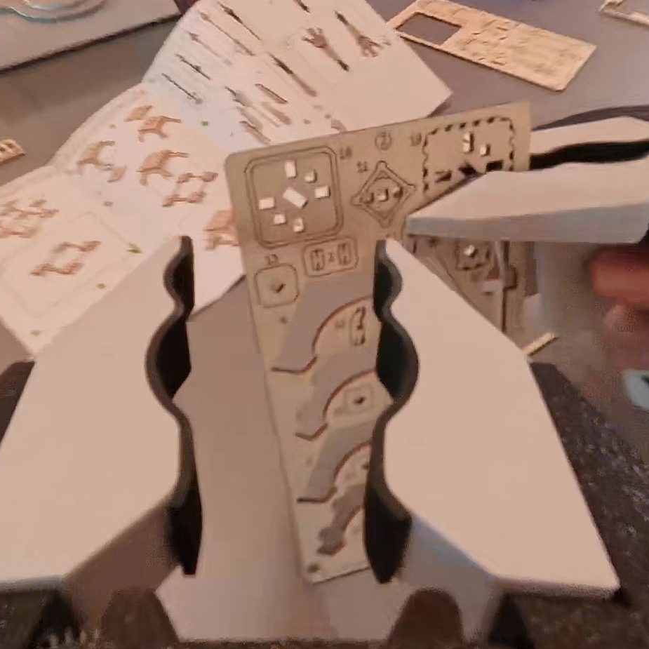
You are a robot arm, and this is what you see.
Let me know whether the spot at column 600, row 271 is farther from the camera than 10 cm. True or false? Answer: True
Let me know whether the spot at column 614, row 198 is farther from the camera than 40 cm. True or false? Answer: False
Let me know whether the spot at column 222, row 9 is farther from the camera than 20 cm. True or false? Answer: True
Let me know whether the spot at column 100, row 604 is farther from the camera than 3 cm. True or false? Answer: True
